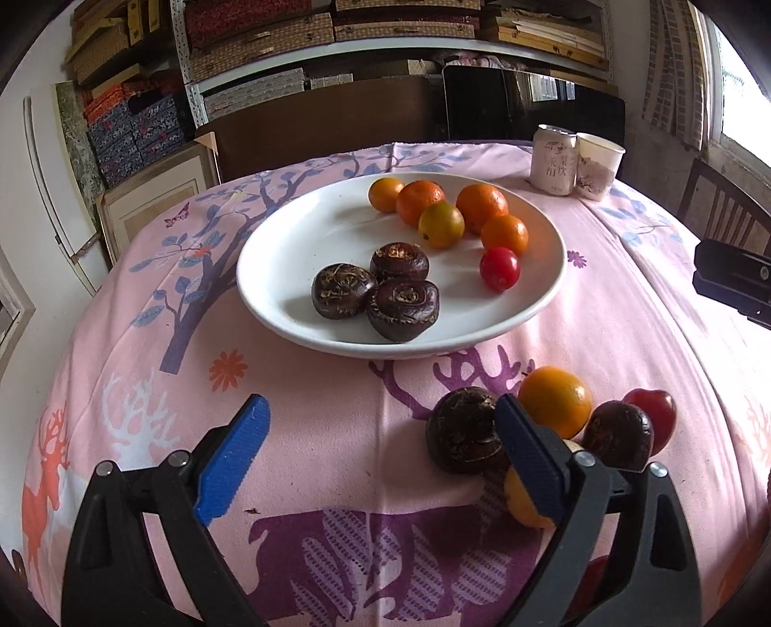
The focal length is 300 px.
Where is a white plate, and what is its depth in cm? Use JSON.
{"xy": [299, 308], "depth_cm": 20.1}
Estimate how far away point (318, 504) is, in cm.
12.0
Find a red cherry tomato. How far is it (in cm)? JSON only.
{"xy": [499, 269], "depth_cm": 18.4}
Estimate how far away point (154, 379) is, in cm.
17.9
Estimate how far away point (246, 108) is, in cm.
80.1
